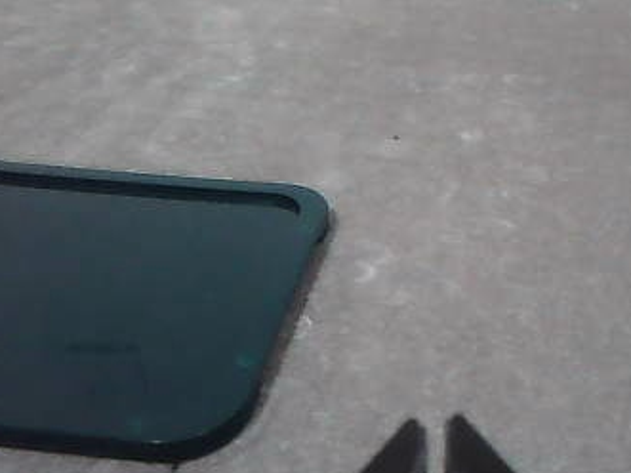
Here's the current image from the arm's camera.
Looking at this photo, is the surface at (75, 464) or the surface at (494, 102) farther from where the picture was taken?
The more distant is the surface at (494, 102).
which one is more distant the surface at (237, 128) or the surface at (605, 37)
The farther one is the surface at (605, 37).
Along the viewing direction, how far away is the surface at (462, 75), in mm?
525 millimeters, roughly.
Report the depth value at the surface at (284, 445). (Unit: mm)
I'd estimate 278 millimeters.
